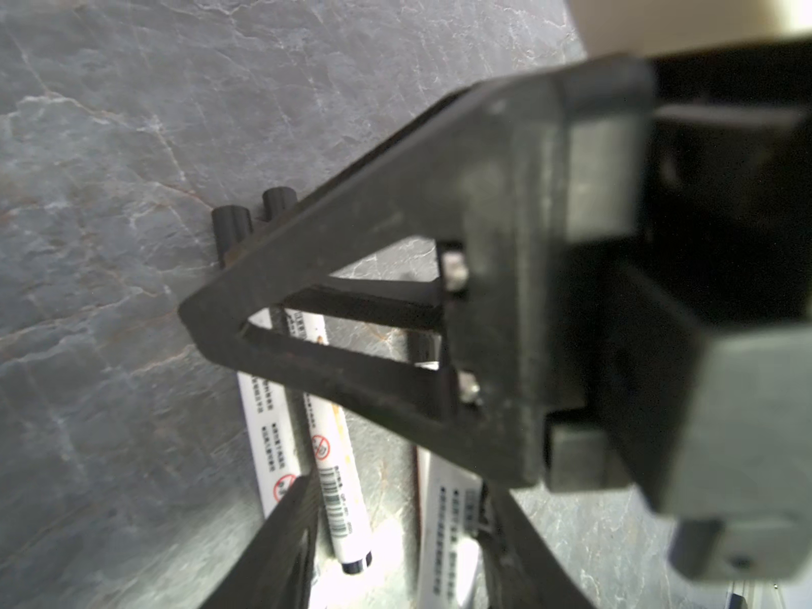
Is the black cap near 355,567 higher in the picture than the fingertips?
no
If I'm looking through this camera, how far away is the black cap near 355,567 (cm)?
12.4
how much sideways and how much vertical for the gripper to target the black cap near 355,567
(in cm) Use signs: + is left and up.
[1.2, -4.9]
